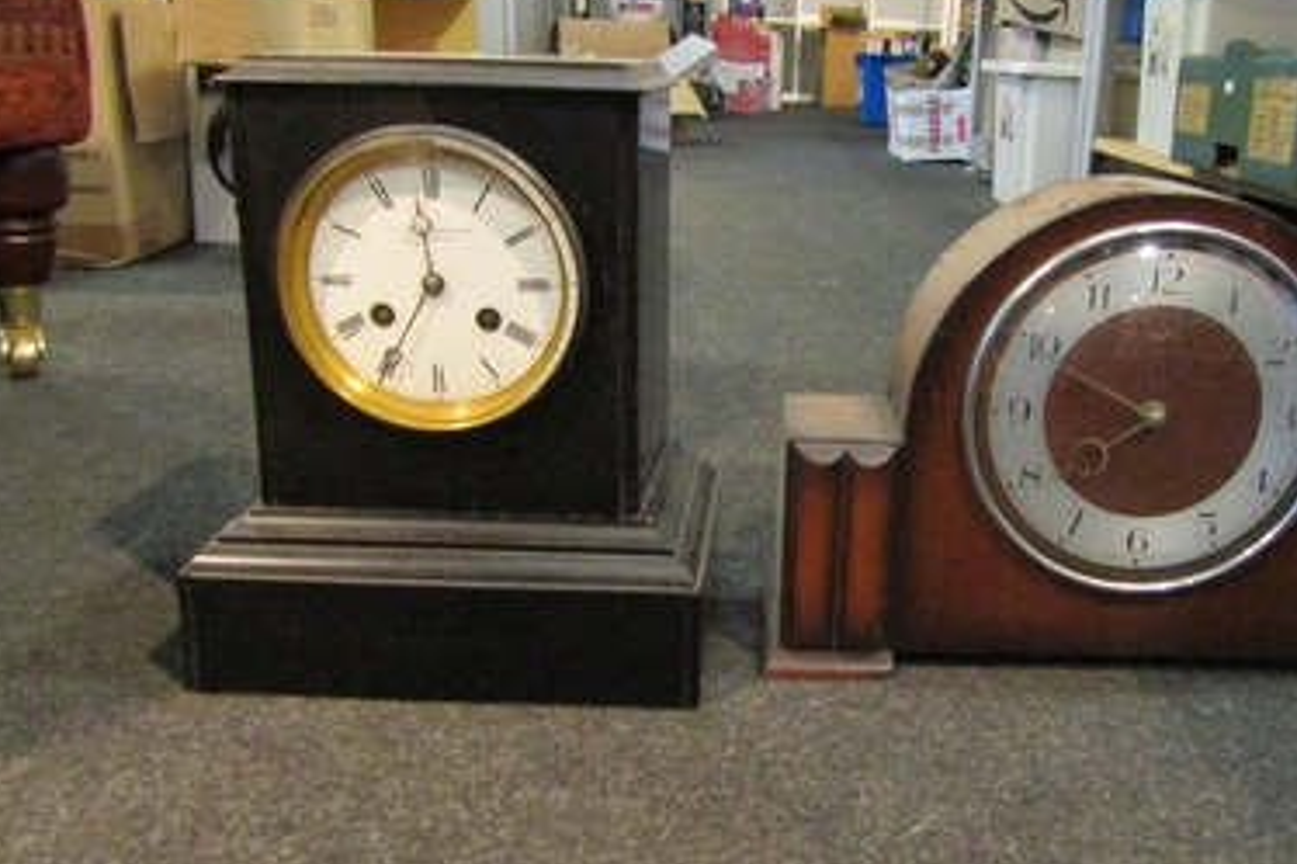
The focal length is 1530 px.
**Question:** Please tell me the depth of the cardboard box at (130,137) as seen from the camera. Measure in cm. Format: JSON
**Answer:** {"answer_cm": 156.4}

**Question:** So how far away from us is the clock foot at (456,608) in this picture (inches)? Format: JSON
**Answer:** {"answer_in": 26.7}

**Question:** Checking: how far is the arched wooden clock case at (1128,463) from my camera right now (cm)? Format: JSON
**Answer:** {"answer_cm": 69.4}

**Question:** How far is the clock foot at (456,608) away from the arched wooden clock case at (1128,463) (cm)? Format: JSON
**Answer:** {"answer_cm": 30.9}

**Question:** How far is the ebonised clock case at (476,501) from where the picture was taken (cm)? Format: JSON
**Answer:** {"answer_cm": 69.8}

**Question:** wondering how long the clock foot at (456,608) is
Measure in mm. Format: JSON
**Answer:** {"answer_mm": 229}

